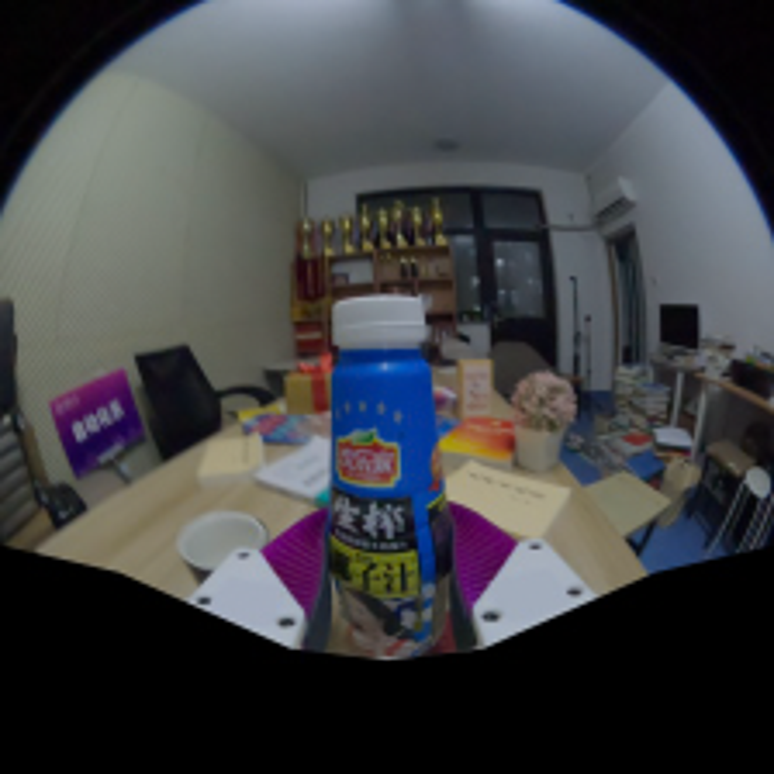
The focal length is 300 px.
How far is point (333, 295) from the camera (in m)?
3.289
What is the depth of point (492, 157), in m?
2.590
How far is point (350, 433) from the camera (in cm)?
9.8
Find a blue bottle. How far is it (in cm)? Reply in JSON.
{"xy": [388, 513], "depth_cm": 9.4}
